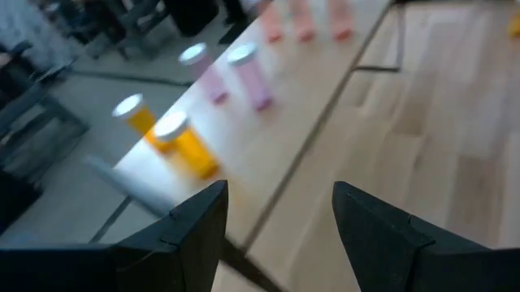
<question>Starting at the white cap seen at (171,126) in the picture, which direction, left or right, leads horizontally to the white-capped pink bottle seen at (340,13)?</question>
<answer>Right.</answer>
<question>After turning this image a quarter turn counterclockwise, is the white-capped pink bottle seen at (340,13) above or below the white cap seen at (171,126)?</question>
<answer>Above.</answer>
